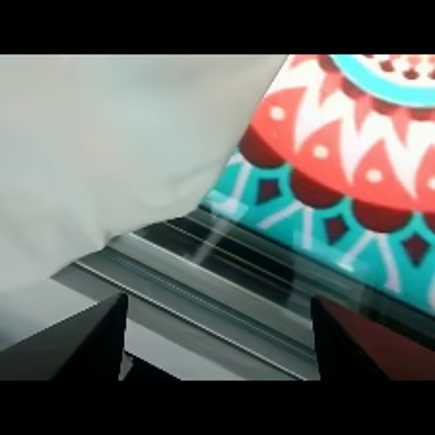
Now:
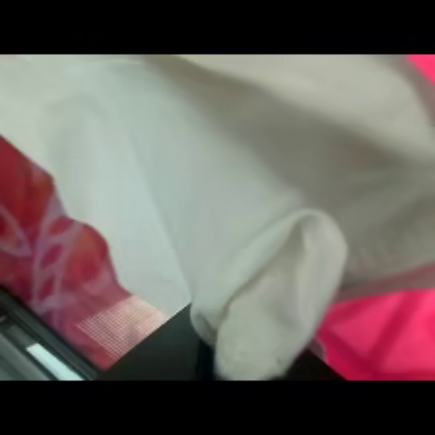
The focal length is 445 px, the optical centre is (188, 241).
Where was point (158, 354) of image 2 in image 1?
on the gripper
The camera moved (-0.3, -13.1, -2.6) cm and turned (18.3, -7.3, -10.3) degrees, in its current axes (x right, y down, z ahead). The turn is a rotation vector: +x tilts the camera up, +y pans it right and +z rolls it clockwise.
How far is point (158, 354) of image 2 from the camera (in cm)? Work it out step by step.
Same point in image 1: it moves with the camera, so can't triangulate
Depth by eye ~ 11.2 cm
